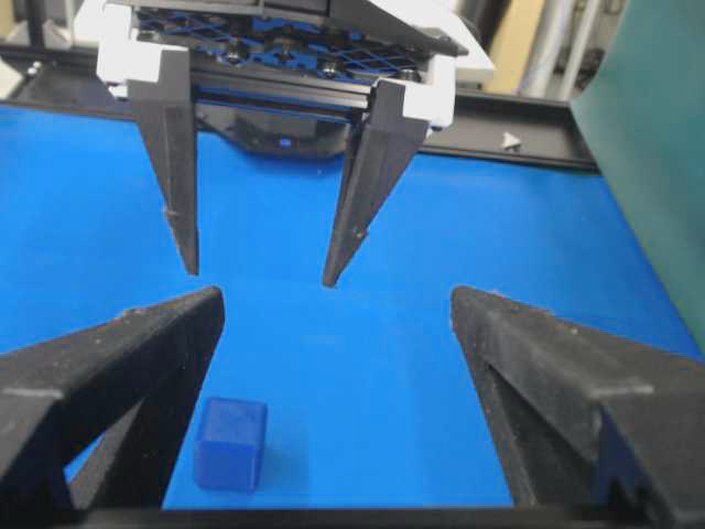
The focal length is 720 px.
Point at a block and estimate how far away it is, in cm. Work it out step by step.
Pixel: (231, 443)
Opposite edges: (223, 490), (235, 399)
Apparent size = √((235 − 223)² + (490 − 399)²) = 92 px
Real size ≈ 5.5 cm
Distance = focal length × real size ÷ apparent size = 720 × 5.5 ÷ 92 = 43.0 cm
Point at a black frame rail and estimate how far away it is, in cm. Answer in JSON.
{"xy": [550, 150], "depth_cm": 85.8}
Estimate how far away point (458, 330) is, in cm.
15.4
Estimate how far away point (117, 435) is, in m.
0.123
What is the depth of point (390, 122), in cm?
26.4
